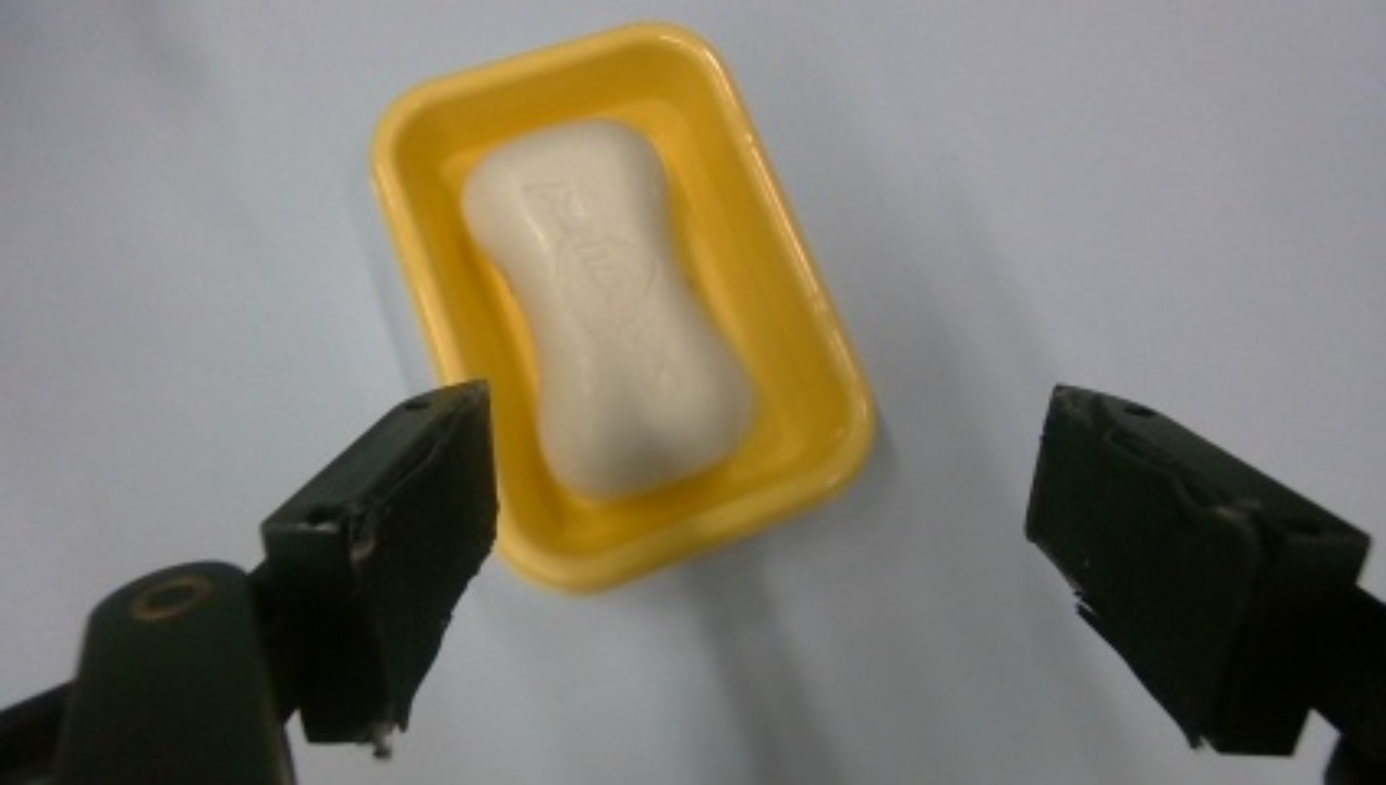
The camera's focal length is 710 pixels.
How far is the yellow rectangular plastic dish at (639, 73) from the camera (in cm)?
17.5
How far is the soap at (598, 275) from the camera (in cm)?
16.6
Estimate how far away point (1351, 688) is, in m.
0.063
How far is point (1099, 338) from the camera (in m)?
0.215
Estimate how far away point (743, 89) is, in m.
0.223
